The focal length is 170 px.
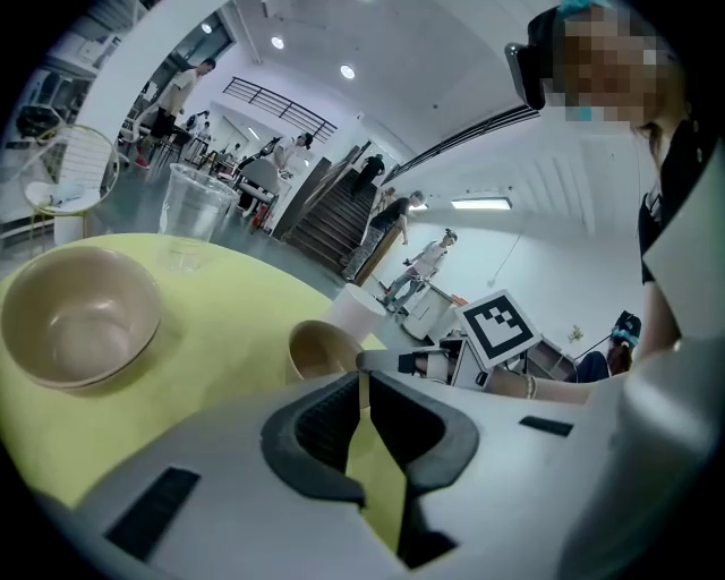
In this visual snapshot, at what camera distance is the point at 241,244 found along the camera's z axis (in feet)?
4.798

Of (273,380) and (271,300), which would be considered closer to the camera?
(273,380)

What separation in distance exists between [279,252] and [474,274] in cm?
276.4

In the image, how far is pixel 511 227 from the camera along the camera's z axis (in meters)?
2.060

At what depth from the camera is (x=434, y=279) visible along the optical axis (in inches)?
119.40

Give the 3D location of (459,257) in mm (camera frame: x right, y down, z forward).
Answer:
(1704, -574, 2754)

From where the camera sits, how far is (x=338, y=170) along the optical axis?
359.3cm

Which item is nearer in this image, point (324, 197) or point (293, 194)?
point (293, 194)

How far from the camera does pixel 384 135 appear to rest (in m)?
5.391

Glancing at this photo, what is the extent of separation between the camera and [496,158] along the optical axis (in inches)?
58.57

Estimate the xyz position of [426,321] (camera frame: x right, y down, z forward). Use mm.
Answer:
(894, 432, 2287)

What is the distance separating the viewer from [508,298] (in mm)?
141

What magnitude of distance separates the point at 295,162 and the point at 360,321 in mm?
7158

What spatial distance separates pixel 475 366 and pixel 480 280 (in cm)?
267.3

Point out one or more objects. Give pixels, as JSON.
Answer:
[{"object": "clear glass", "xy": [193, 210]}]

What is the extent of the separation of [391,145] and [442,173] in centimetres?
501.9

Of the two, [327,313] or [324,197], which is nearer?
[327,313]

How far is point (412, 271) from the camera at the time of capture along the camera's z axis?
2.693m
